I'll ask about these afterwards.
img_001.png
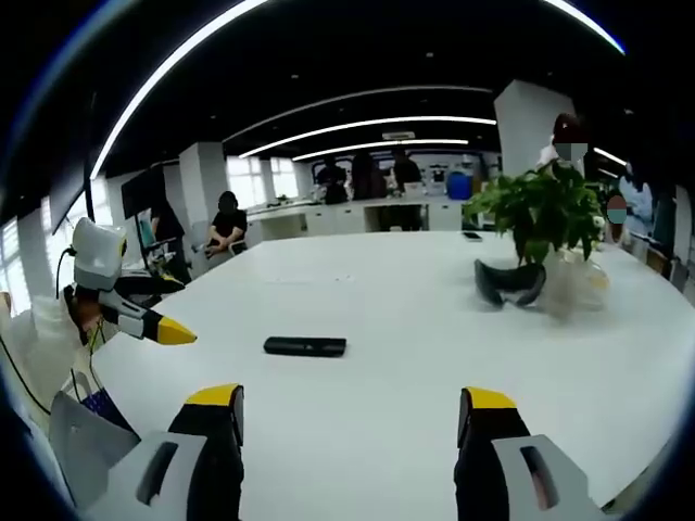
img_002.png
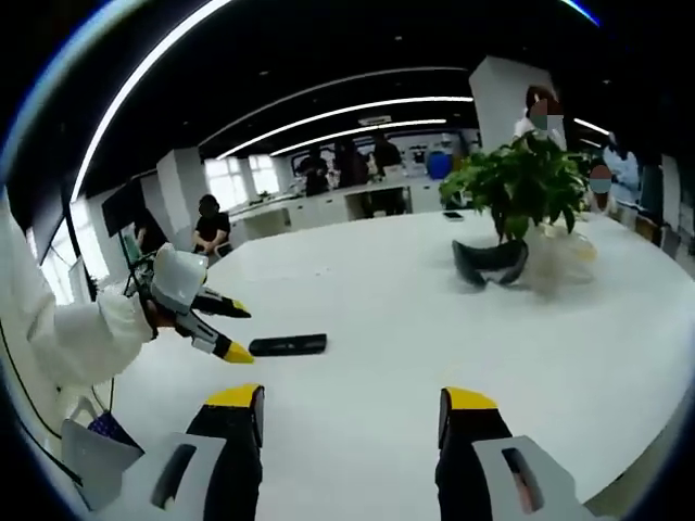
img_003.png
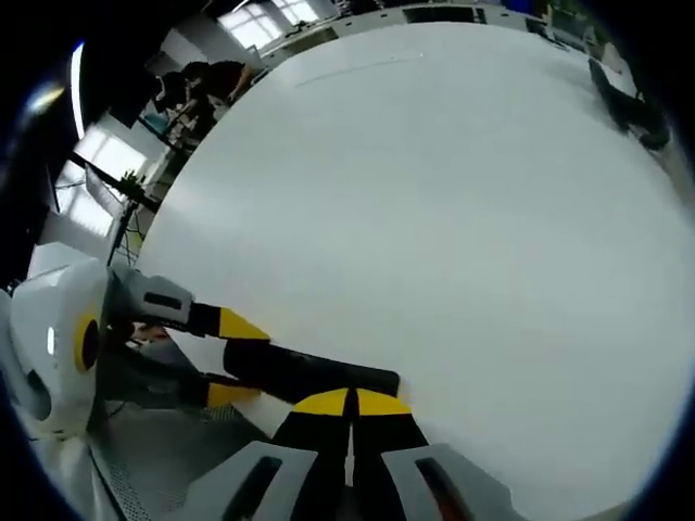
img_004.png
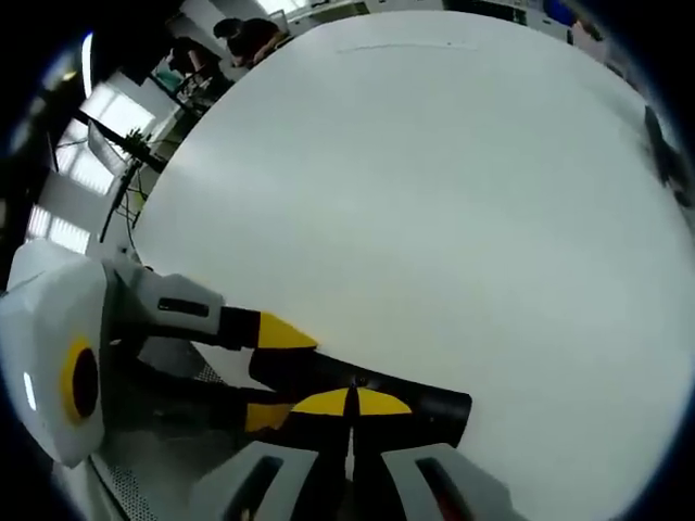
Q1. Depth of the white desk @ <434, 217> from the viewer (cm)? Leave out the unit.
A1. 15.1

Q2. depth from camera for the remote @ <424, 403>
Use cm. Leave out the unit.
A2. 11.2

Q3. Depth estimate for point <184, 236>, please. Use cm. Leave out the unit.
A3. 27.0

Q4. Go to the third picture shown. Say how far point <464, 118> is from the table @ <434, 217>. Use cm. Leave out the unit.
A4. 13.4

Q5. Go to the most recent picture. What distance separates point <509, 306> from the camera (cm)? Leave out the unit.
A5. 11.9

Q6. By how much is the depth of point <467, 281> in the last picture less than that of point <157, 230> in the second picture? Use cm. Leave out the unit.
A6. 172.3

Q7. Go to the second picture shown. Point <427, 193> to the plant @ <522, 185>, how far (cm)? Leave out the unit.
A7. 221.1

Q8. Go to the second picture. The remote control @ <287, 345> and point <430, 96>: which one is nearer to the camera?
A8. remote control @ <287, 345>

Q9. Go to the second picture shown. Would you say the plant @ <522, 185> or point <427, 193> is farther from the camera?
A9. point <427, 193>

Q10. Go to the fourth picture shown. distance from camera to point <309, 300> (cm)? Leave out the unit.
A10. 16.8

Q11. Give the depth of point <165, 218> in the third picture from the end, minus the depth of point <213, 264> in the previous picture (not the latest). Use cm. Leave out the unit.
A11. 264.8

